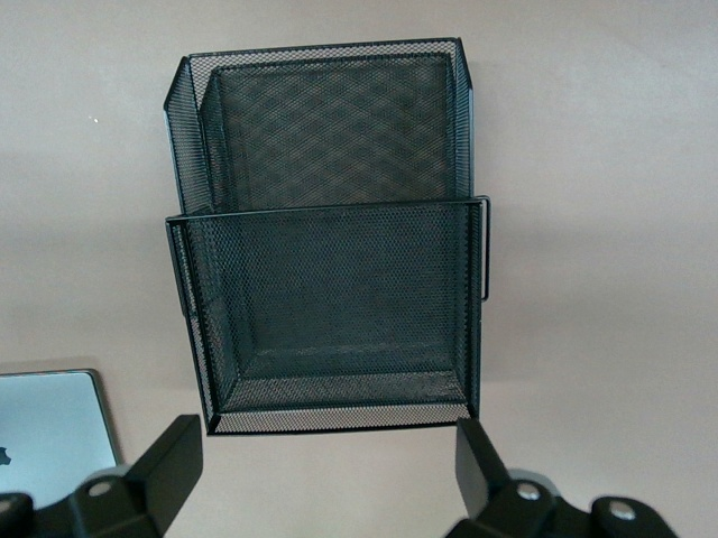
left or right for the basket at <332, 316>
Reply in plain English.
Compared with the jaws, the basket at <332, 316> is off to the left.
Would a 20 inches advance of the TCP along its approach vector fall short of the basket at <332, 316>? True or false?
False
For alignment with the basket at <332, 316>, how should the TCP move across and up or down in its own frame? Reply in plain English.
Aligning the claw with the basket at <332, 316> in the end effector's frame takes 0.8 inches left and 1.4 inches down.
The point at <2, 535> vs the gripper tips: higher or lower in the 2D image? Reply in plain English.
In the 2D image, the point at <2, 535> appears lower than the gripper tips.
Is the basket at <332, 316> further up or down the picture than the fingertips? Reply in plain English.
The basket at <332, 316> is further up in the picture.
